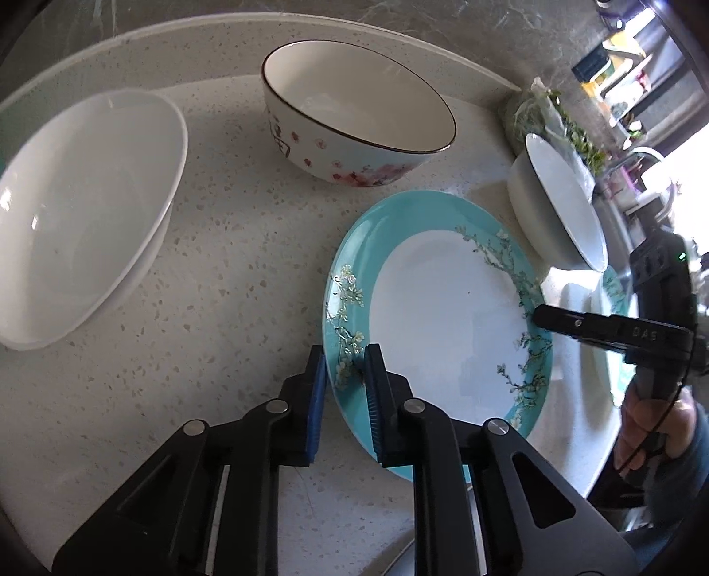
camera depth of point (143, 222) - 5.1 in
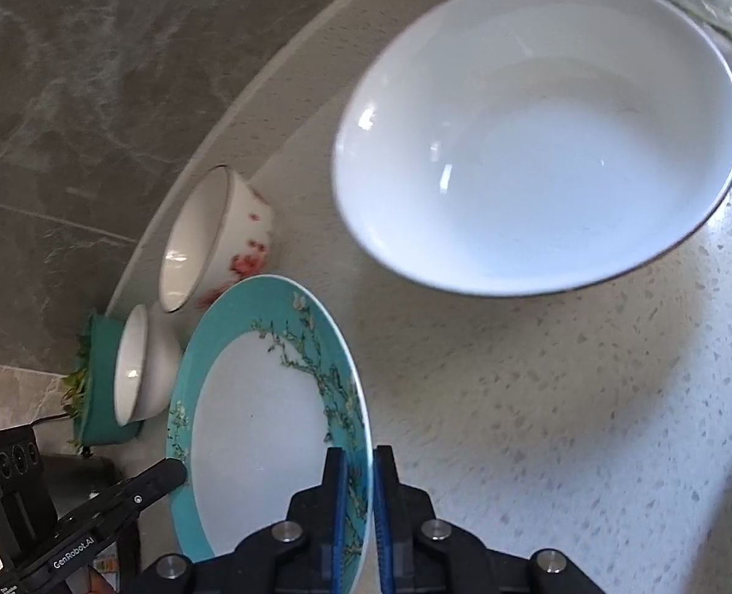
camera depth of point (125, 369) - 13.5 in
